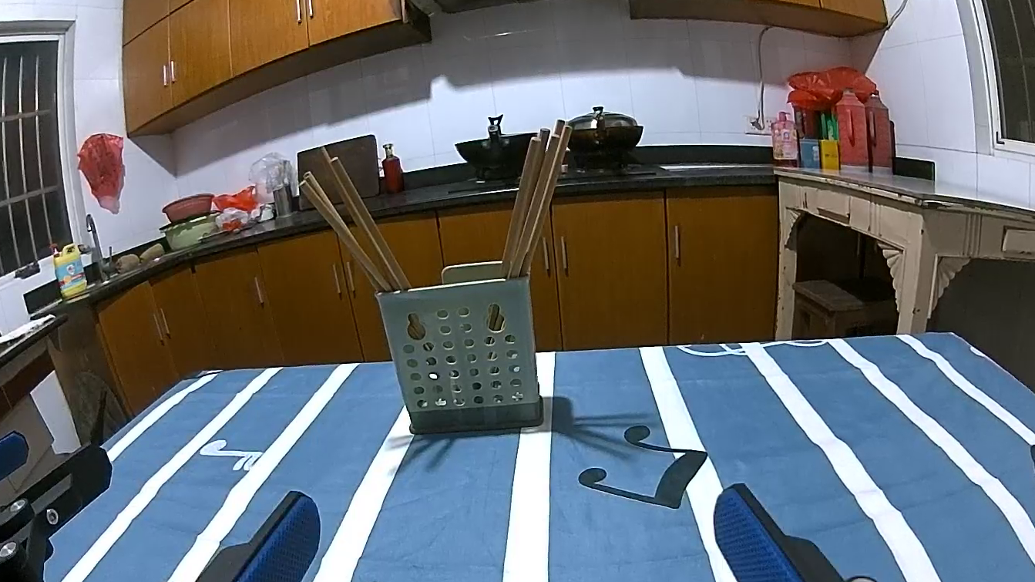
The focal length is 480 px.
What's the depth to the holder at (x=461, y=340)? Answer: 40.9 cm
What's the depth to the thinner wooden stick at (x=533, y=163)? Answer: 32.2 cm
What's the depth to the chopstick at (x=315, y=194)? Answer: 32.2 cm
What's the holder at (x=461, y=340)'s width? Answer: 12.6 cm
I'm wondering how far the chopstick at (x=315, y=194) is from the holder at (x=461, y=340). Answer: 17.3 cm
